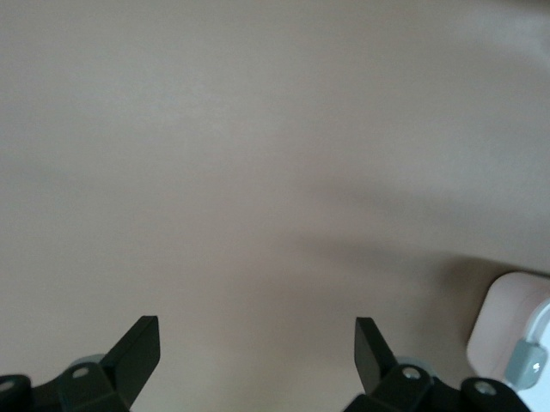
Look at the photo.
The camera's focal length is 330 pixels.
For the point at x=135, y=341 versus the point at x=535, y=40, closer to the camera is the point at x=135, y=341.
Weighing the point at x=410, y=330 against the point at x=219, y=13 for camera distance, the nearer is the point at x=219, y=13.
From the viewpoint of this photo, the point at x=299, y=311 is 60 cm away.
The depth of the point at x=229, y=195 is 56 cm.
